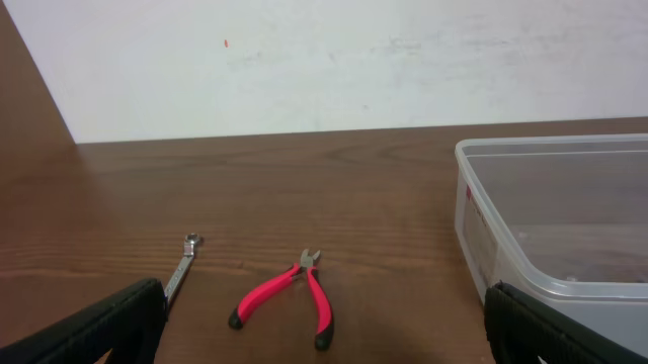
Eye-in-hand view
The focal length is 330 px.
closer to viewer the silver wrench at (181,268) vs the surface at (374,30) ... silver wrench at (181,268)
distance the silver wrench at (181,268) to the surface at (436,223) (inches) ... 11
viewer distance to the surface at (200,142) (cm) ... 61
